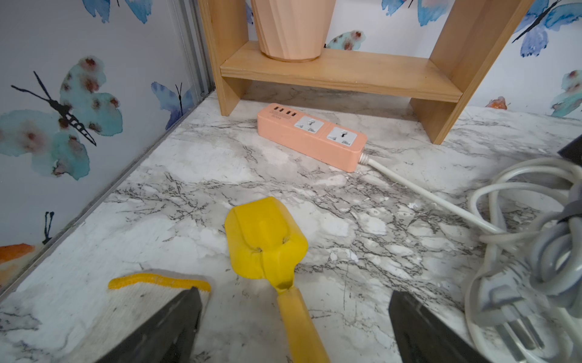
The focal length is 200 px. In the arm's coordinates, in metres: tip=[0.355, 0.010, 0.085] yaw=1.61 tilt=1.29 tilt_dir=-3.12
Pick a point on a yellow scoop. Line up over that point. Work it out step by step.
Yellow scoop: at (265, 239)
Going straight down, the gripper lands at: (288, 332)
Offset right in the picture ~ -0.020 m
Offset up in the picture ~ 0.061 m
Picture right, in the arm's axes = (cos(yaw), sin(yaw)) = (cos(1.61), sin(1.61)) = (-0.039, 0.999)
Picture up, in the arm's axes = (-sin(yaw), cos(yaw)) = (-0.999, -0.039)
Move = offset right * picture right + offset up * picture up = -0.020 * (-0.039, 0.999) + 0.061 * (-0.999, -0.039) = (-0.060, -0.022) m
Target = tip + move = (0.355, 0.010) + (-0.060, -0.022) = (0.295, -0.012) m
Length of the move = sqrt((-0.060)**2 + (-0.022)**2) = 0.064 m
Already lined up (within 0.02 m)? 0.064 >= 0.02, so no
